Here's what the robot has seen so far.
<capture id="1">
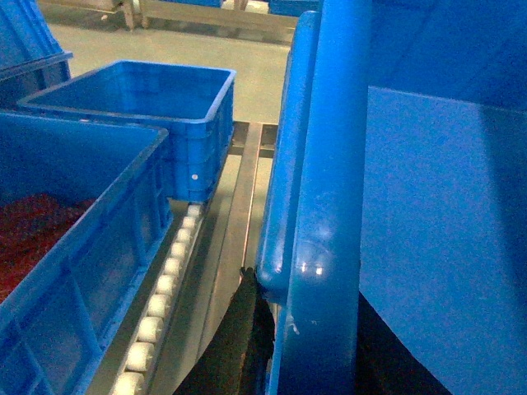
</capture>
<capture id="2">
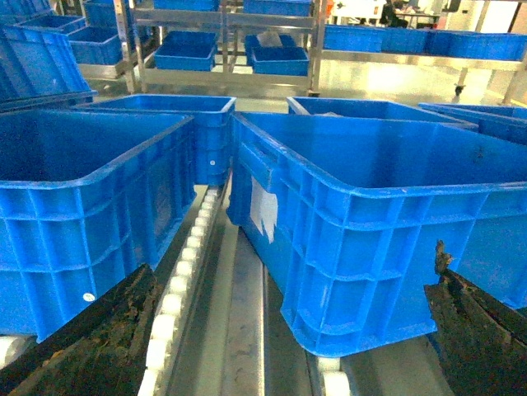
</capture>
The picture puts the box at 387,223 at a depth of 0.244 m.
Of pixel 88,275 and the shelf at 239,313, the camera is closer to pixel 88,275.
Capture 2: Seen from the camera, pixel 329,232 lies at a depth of 0.258 m.
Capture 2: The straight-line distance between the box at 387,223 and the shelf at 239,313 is 0.182 m.
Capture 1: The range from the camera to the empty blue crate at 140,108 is 0.898 m.
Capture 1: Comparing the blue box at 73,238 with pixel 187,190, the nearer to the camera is the blue box at 73,238.
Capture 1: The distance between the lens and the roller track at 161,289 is 0.458 m.
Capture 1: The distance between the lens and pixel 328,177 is 0.078 m.
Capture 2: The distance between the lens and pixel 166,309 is 0.376 m.
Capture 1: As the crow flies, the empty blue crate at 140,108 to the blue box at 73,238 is 0.704 m.
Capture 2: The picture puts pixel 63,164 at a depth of 0.657 m.
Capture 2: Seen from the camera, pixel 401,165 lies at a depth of 0.663 m.
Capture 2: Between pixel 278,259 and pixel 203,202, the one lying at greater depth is pixel 203,202.
